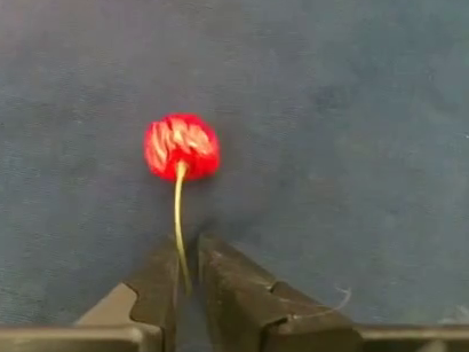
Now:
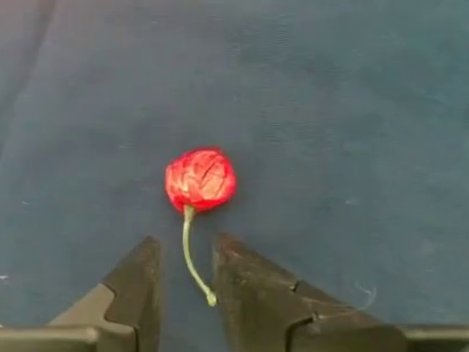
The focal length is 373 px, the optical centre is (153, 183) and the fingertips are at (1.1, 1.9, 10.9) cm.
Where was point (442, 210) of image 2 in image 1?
[403, 186]
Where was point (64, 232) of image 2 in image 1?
[14, 214]
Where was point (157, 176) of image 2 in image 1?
[115, 151]
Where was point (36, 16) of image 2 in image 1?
out of view
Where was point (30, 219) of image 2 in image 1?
out of view
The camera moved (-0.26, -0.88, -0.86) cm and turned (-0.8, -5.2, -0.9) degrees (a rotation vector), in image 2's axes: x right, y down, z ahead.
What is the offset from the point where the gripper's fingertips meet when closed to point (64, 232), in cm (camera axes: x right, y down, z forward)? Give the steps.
Same point in image 1: (14, 214)
Lens distortion: small
With the camera's turn undone = (14, 214) rotated by (0.8, 5.2, 0.9) degrees = (51, 206)
Shift in y = 206 - 232 = -26 px
Pixels from centre = 206 - 183 = 23 px
Depth = (focal length * move down - pixels from centre * move ahead) / shift = (373 * (-0.88) - 23 * (-0.86)) / (-26) = (-328.24 - (-19.78)) / (-26) = -308.46 / (-26) = 11.9 cm
Right of the camera = (x - centre x) * depth / focal length = (64 - 153) * 11.9 / 373 = -2.8 cm
Down from the camera = (y - centre y) * depth / focal length = (232 - 183) * 11.9 / 373 = 1.6 cm
From the fingertips = (right, down, depth) - fingertips = (-2.8, 1.6, 11.9) - (1.1, 1.9, 10.9) = (-3.9, -0.3, 1.0) cm
Would closing now pinch that exact spot? maybe
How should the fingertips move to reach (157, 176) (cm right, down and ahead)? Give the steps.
Same point in image 1: (115, 151)
Lens distortion: small
With the camera's turn undone = (115, 151) rotated by (0.8, 5.2, 0.9) degrees = (150, 146)
Shift in y = 146 - 176 = -30 px
Pixels from centre = 146 - 183 = -37 px
Depth = (focal length * move down - pixels from centre * move ahead) / shift = (373 * (-0.88) - (-37) * (-0.86)) / (-30) = (-328.24 - 31.82) / (-30) = -360.06 / (-30) = 12.0 cm
Right of the camera = (x - centre x) * depth / focal length = (157 - 153) * 12.0 / 373 = 0.1 cm
Down from the camera = (y - centre y) * depth / focal length = (176 - 183) * 12.0 / 373 = -0.2 cm
From the fingertips = (right, down, depth) - fingertips = (0.1, -0.2, 12.0) - (1.1, 1.9, 10.9) = (-1.0, -2.1, 1.1) cm
Would closing now pinch that exact spot? no
